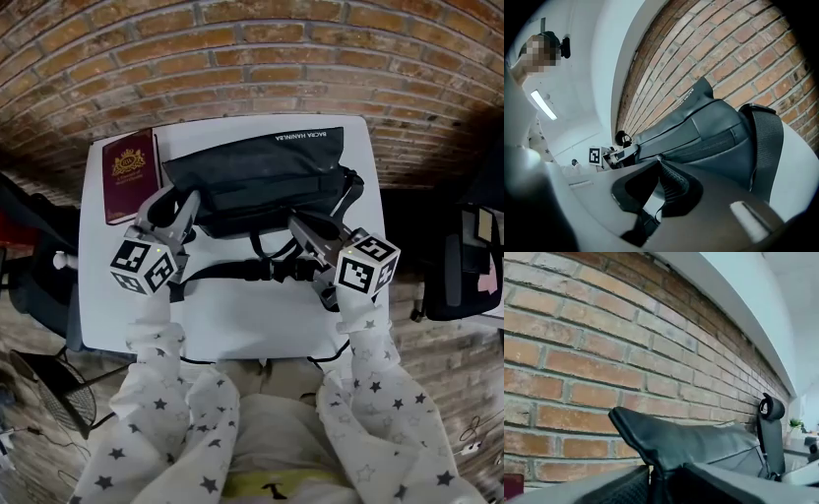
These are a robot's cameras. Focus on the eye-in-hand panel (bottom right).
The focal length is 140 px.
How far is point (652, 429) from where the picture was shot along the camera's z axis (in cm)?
10.7

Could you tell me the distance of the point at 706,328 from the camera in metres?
0.561

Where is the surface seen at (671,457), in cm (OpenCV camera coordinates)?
(0.8, 5.9, 9.7)

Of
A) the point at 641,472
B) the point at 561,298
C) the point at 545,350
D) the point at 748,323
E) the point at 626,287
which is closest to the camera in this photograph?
the point at 641,472

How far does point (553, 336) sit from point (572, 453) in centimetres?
25.1

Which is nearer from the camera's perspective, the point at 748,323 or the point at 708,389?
the point at 708,389

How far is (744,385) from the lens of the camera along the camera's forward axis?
0.742 meters

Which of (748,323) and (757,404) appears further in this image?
(757,404)

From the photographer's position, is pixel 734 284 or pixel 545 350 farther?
pixel 734 284

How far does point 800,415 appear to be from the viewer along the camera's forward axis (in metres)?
1.744

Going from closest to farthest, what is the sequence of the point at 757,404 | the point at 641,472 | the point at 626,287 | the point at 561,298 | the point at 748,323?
the point at 641,472 < the point at 561,298 < the point at 626,287 < the point at 748,323 < the point at 757,404

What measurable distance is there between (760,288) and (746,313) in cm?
36.2

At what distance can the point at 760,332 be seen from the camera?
26.14 inches

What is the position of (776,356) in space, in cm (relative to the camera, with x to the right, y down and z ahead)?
(79.9, -17.6, 84.4)

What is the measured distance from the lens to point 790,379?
1189 millimetres

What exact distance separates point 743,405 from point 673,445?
0.769 meters

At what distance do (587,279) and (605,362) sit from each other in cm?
22.0

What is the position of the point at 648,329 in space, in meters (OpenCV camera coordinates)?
(-0.035, -0.138, 0.403)

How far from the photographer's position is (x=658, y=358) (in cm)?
41.2

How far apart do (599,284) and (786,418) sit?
2.727 meters

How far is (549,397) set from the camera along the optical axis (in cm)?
24.7

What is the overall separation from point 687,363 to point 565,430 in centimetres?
39.5

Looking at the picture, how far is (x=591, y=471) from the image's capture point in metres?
0.269
